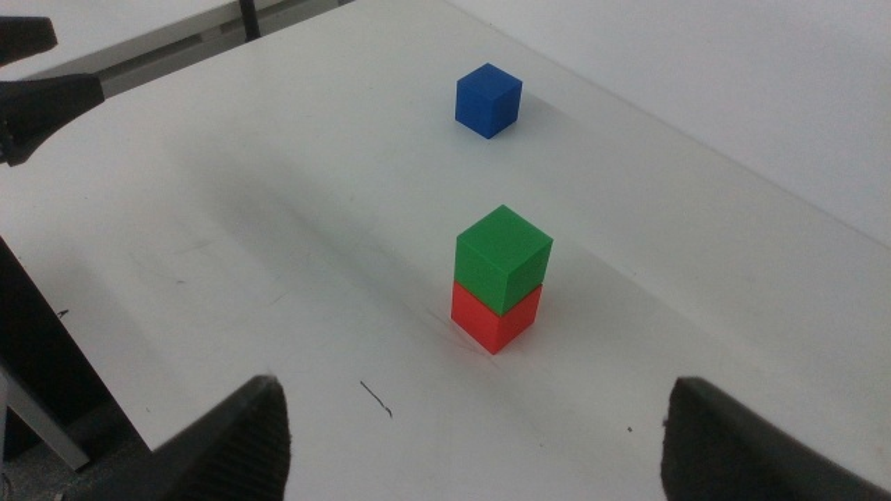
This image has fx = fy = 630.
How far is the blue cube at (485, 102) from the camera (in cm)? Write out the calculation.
True span ≈ 6.7 cm
Opposite edges: (470, 127), (504, 72)
Span in pixels = sqrt((504 - 470)^2 + (127 - 72)^2) = 65 px
Depth = focal length * true span / span in pixels = 630 * 6.7 / 65 = 64.9 cm
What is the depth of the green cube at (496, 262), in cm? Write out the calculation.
True span ≈ 6.6 cm
Opposite edges: (473, 293), (528, 223)
Span in pixels = sqrt((528 - 473)^2 + (293 - 223)^2) = 89 px
Depth = focal length * true span / span in pixels = 630 * 6.6 / 89 = 46.7 cm
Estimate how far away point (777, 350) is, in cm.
52.3
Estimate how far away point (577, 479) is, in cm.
43.8
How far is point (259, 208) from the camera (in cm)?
60.0
